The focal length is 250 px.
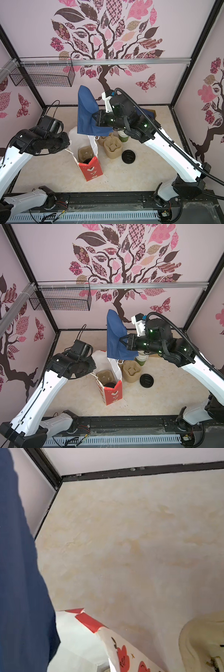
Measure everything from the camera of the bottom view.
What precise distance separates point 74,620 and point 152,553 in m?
0.34

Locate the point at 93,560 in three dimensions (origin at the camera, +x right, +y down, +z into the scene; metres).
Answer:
(-0.048, -0.001, 0.656)

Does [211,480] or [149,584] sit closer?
[149,584]

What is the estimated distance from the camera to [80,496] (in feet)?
2.56

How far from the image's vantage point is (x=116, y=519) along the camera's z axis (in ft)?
2.26

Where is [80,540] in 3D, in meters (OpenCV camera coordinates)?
(-0.089, -0.051, 0.703)

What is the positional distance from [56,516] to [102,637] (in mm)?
566

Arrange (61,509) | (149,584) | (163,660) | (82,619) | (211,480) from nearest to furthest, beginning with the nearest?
(82,619) < (163,660) < (149,584) < (211,480) < (61,509)

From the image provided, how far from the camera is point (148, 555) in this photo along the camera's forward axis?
1.992 ft

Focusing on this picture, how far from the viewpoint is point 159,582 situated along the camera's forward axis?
0.57 m

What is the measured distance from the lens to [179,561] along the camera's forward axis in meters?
0.58

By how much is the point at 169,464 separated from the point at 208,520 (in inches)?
7.98

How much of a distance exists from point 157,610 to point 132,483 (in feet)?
1.09

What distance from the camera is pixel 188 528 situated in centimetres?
60.7

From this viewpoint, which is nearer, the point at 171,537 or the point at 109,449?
the point at 171,537

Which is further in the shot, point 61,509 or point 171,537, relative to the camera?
point 61,509

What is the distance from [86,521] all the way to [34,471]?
256 mm

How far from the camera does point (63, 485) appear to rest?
0.83m

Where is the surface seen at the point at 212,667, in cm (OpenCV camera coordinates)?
(12.1, 13.1, 38.5)

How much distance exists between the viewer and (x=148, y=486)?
0.70 meters

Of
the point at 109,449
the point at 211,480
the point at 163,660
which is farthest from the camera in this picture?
the point at 109,449

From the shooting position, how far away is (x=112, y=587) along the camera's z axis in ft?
1.97

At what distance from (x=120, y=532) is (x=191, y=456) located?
223mm
